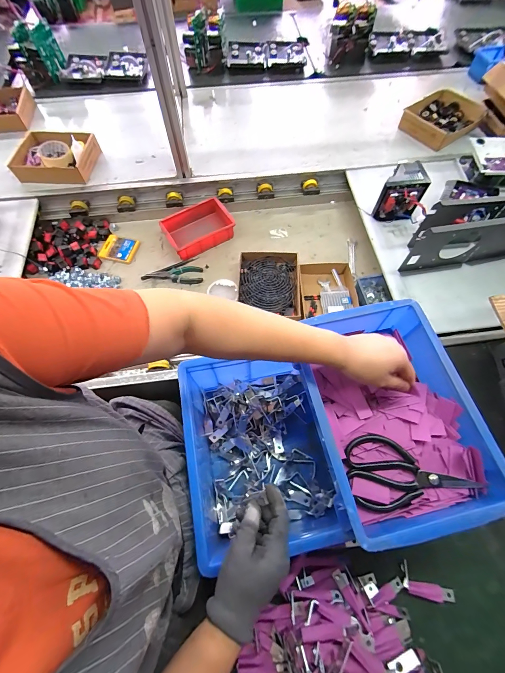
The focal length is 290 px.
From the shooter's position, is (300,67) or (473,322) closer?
(473,322)

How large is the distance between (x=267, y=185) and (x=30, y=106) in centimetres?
91.0

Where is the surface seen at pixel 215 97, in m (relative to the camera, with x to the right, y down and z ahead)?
(-0.142, -0.929, 1.115)

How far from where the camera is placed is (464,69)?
1140 millimetres

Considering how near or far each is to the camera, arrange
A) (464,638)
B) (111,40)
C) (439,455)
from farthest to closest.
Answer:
(111,40)
(464,638)
(439,455)

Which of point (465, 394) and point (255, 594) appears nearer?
point (255, 594)

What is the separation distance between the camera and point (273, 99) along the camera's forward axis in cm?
113.1

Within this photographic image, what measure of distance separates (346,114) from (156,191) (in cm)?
76.2

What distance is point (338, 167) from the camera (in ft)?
3.001

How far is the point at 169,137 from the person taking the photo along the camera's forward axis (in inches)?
32.89

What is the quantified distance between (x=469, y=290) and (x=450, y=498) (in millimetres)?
556

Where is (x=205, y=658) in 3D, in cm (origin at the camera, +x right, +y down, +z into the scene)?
(-4.7, 32.1, 28.6)

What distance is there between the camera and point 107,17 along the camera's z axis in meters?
1.423

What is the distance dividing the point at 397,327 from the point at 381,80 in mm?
1202

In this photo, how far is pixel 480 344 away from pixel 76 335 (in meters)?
0.794

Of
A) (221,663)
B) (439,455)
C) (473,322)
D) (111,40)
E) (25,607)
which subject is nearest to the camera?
(25,607)

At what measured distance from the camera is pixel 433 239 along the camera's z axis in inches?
26.94

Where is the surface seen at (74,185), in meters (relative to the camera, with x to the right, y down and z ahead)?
(-0.540, -0.461, 0.874)

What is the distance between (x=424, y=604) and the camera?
1.529 feet

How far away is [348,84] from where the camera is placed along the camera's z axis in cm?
111.5

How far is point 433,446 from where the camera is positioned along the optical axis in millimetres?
396

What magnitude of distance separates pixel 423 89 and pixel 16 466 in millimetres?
1600

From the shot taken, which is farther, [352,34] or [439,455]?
[352,34]
